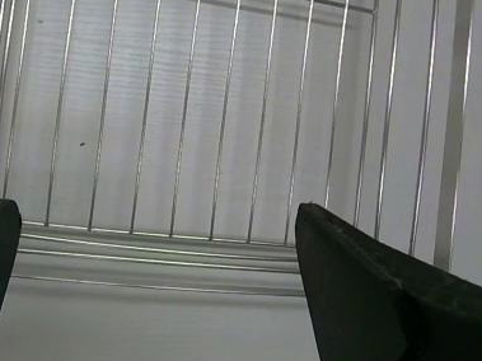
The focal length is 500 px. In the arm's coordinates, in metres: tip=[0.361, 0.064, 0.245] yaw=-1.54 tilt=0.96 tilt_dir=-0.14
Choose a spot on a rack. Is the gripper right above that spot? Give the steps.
Rack: at (191, 57)
Spot straight below the gripper: (98, 195)
Offset right in the image: about 0.069 m
Offset up in the image: about 0.106 m
Image right, in the arm's axes = (cos(yaw), sin(yaw)) = (cos(-1.54), sin(-1.54)) = (0.031, -1.000)
Image up, in the arm's axes = (-sin(yaw), cos(yaw)) = (1.000, 0.031)
Move = offset right * image right + offset up * image up = 0.069 * (0.031, -1.000) + 0.106 * (1.000, 0.031) = (0.108, -0.066) m
New position = tip + move = (0.361, 0.064) + (0.108, -0.066) = (0.469, -0.002) m
Length of the move = sqrt(0.108^2 + (-0.066)^2) = 0.127 m
Lined up (within 0.02 m)? 0.127 >= 0.02, so no
